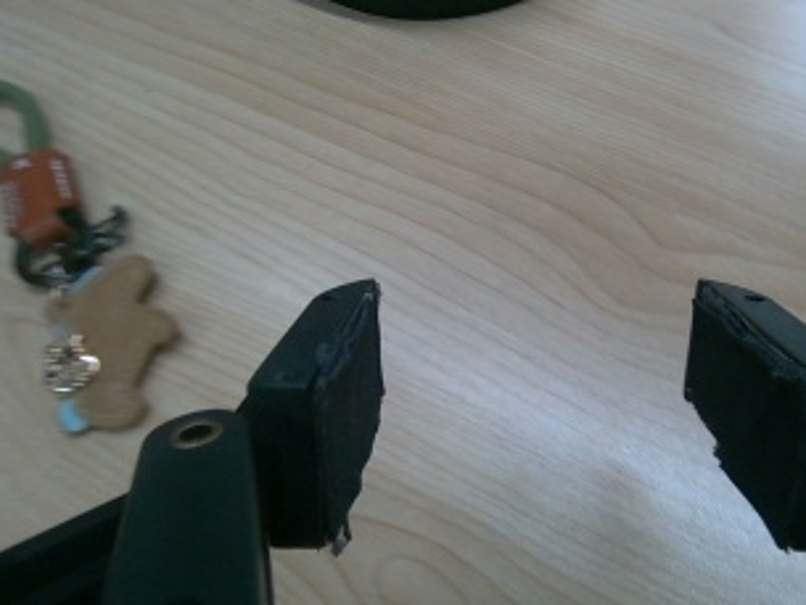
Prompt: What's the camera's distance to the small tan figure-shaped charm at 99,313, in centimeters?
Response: 18.2 centimeters

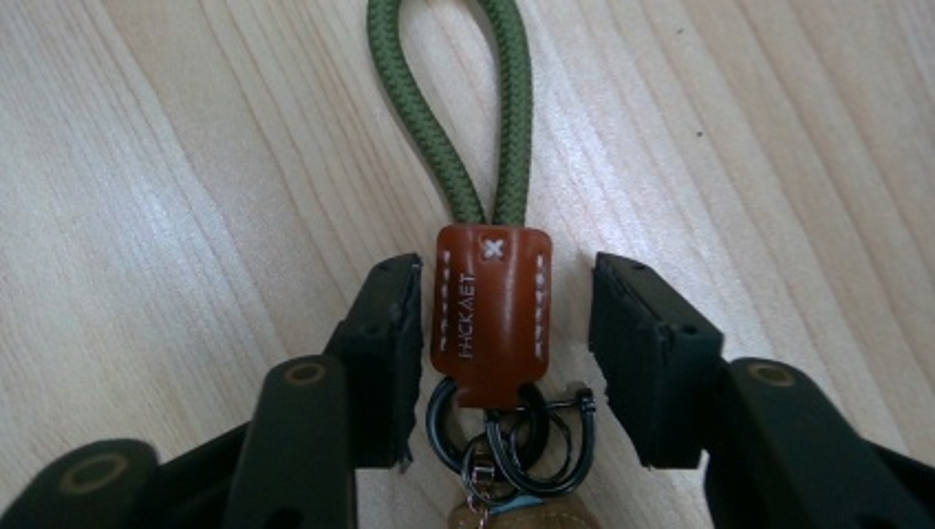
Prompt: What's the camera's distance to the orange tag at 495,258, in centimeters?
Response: 9.9 centimeters

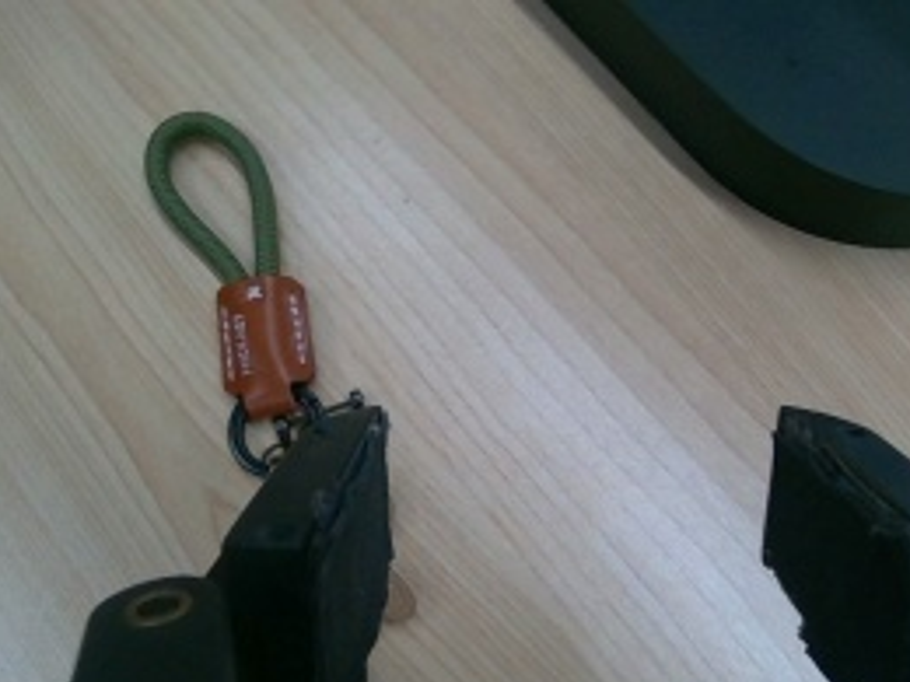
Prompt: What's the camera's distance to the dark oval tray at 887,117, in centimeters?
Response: 24.6 centimeters

